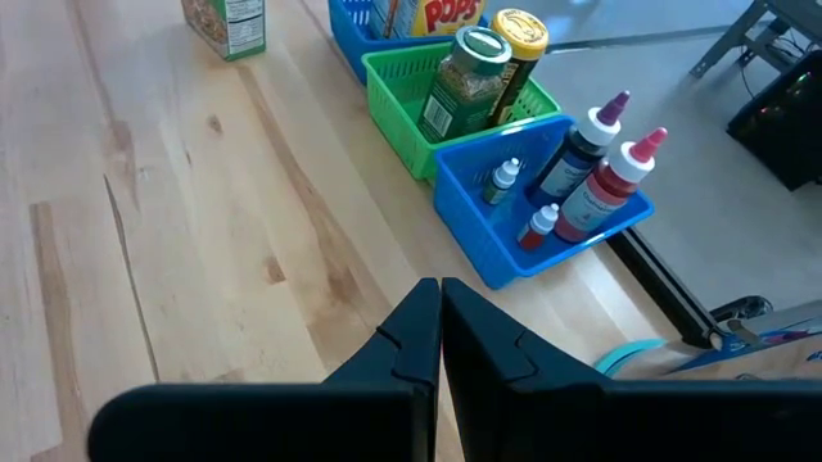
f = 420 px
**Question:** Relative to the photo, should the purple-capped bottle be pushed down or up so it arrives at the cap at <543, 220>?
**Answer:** down

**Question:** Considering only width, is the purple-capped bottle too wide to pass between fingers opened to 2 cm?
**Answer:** yes

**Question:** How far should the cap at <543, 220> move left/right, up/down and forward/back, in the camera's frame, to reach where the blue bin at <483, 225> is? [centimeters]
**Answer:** left by 5.3, down by 0.4, back by 3.5

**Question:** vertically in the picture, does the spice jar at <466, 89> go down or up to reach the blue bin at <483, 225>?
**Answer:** down

